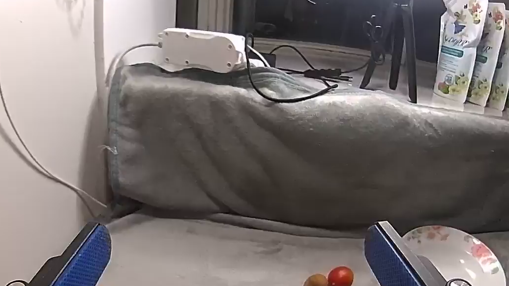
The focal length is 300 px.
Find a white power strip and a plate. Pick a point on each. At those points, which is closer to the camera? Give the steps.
White power strip: at (202, 50), depth ≈ 39.8 cm
Plate: at (465, 259), depth ≈ 32.2 cm
Depths: 32.2 < 39.8
Answer: plate
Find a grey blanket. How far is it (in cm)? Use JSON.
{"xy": [205, 281], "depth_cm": 32.8}
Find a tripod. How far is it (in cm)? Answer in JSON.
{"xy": [403, 14], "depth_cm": 41.1}
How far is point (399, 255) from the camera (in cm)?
8.2
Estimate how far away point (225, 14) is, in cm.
106.4
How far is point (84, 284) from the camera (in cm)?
8.3
